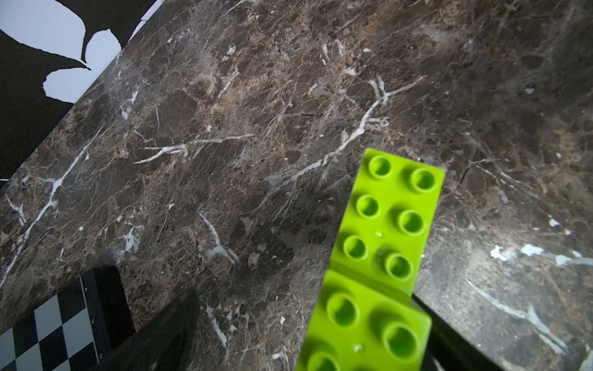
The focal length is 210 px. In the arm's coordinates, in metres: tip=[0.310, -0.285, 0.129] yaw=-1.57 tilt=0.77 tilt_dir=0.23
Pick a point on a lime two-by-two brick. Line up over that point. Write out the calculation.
Lime two-by-two brick: pixel (367, 333)
Going straight down, the gripper lands at: (316, 268)
Error right in the picture ~ 0.029 m
Error up in the picture ~ -0.001 m
Picture right, in the arm's axes = (cos(yaw), sin(yaw)) = (cos(-1.57), sin(-1.57)) = (0.001, -1.000)
Picture up, in the arm's axes = (-sin(yaw), cos(yaw)) = (1.000, 0.001)
Move = error right * picture right + error up * picture up = 0.029 * (0.001, -1.000) + (-0.001) * (1.000, 0.001) = (-0.001, -0.029) m
Goal = tip + move = (0.310, -0.285) + (-0.001, -0.029) = (0.309, -0.314) m
Length of the move = sqrt((-0.001)**2 + (-0.029)**2) = 0.029 m
Lined up before moving (within 0.02 m)? 0.029 >= 0.02, so no
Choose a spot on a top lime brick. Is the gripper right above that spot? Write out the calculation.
Top lime brick: pixel (394, 197)
Going straight down, the gripper lands at: (316, 268)
Error right in the picture ~ 0.045 m
Error up in the picture ~ 0.039 m
Picture right, in the arm's axes = (cos(yaw), sin(yaw)) = (cos(-1.57), sin(-1.57)) = (0.001, -1.000)
Picture up, in the arm's axes = (-sin(yaw), cos(yaw)) = (1.000, 0.001)
Move = error right * picture right + error up * picture up = 0.045 * (0.001, -1.000) + 0.039 * (1.000, 0.001) = (0.039, -0.045) m
Goal = tip + move = (0.310, -0.285) + (0.039, -0.045) = (0.349, -0.330) m
Length of the move = sqrt(0.039**2 + (-0.045)**2) = 0.060 m
Lined up (within 0.02 m)? 0.060 >= 0.02, so no
